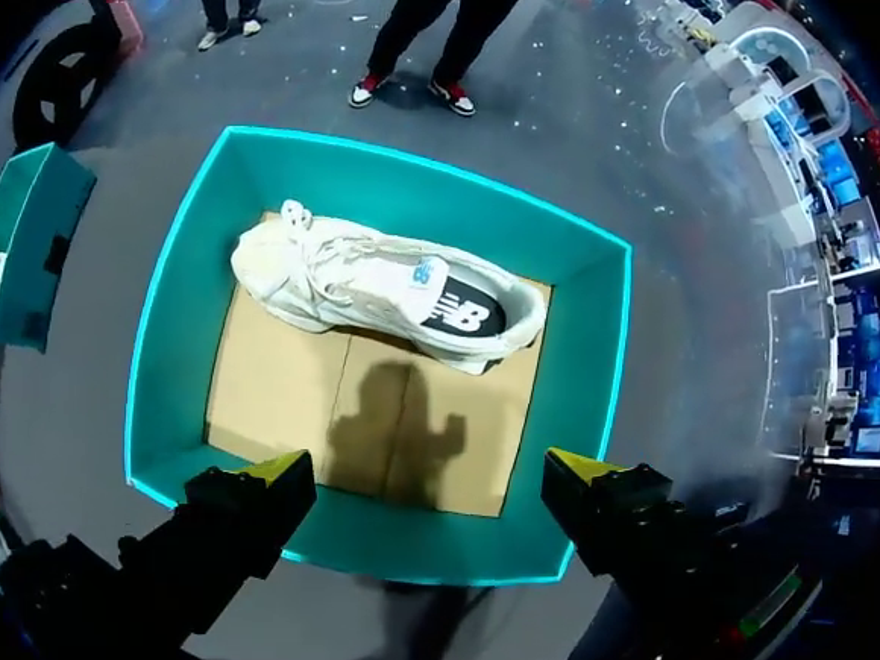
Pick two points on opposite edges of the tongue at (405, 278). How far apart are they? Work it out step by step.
Actual span ≈ 6.1 cm
Opposite edges: (369, 259), (439, 297)
Span in the image = sqrt((439 - 369)^2 + (297 - 259)^2) = 80 px
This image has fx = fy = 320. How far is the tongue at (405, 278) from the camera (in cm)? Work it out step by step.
Distance = focal length * actual span / span in the image = 320 * 6.1 / 80 = 24.4 cm
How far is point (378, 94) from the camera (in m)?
0.360
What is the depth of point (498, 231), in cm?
27.4
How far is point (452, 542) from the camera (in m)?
0.250
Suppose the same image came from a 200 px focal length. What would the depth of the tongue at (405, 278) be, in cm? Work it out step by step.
Distance = focal length * actual span / span in the image = 200 * 6.1 / 80 = 15.2 cm
